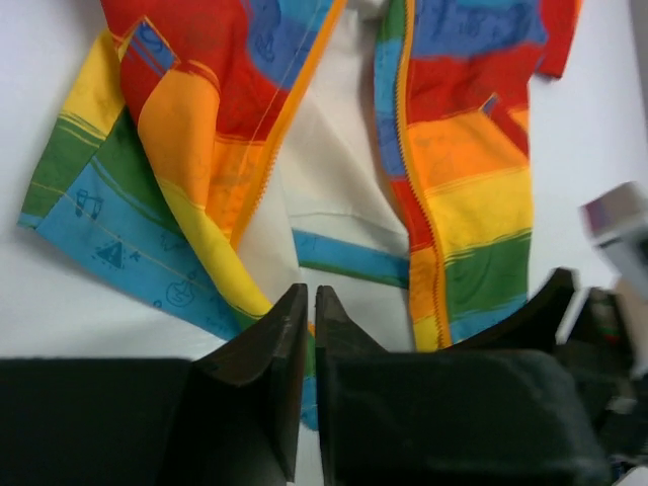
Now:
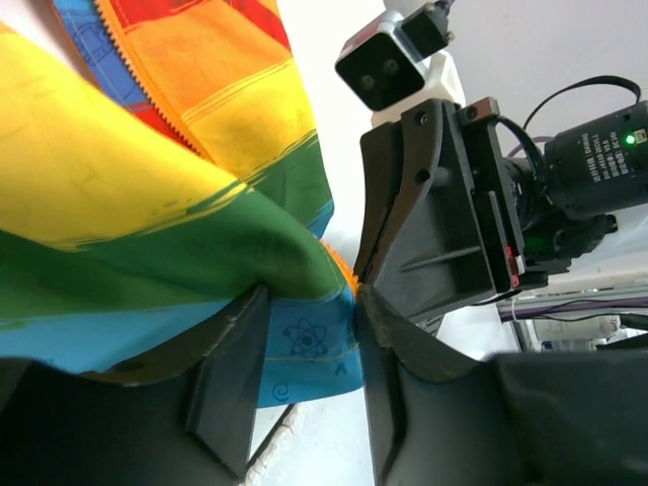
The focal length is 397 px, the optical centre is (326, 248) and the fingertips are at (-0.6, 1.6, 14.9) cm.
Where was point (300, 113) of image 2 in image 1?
[520, 212]
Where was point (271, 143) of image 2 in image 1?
[488, 229]
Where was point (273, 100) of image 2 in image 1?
[501, 196]
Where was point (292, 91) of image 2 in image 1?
[519, 192]
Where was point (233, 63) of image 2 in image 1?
[477, 160]
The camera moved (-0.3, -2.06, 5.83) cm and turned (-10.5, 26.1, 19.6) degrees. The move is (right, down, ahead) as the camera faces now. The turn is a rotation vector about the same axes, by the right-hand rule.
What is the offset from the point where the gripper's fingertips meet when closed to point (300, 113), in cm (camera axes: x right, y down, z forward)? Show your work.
In image 1: (520, 212)
Lens distortion: small
With the camera's turn undone = (520, 212) rotated by (10.5, -26.1, -19.6) degrees = (299, 113)
Shift in x = 299 − 300 = -1 px, too small to triangulate
Depth by eye ≈ 30.2 cm
Right of the camera = (x − centre x) × depth / focal length = (300 − 326) × 30.2 / 397 = -2.0 cm
Down from the camera = (y − centre y) × depth / focal length = (113 − 248) × 30.2 / 397 = -10.3 cm
Offset = (right, down, depth) − fingertips = (-2.0, -10.3, 30.2) − (-0.6, 1.6, 14.9) = (-1.4, -11.9, 15.3) cm
Between the fingers? no
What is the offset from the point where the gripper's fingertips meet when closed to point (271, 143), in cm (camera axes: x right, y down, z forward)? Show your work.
In image 1: (488, 229)
Lens distortion: small
With the camera's turn undone = (488, 229) rotated by (10.5, -26.1, -19.6) degrees = (276, 137)
Shift in y = 137 − 143 = -6 px, too small to triangulate
Depth by eye ≈ 28.3 cm
Right of the camera = (x − centre x) × depth / focal length = (271 − 326) × 28.3 / 397 = -3.9 cm
Down from the camera = (y − centre y) × depth / focal length = (143 − 248) × 28.3 / 397 = -7.5 cm
Offset = (right, down, depth) − fingertips = (-3.9, -7.5, 28.3) − (-0.6, 1.6, 14.9) = (-3.3, -9.1, 13.4) cm
Between the fingers? no
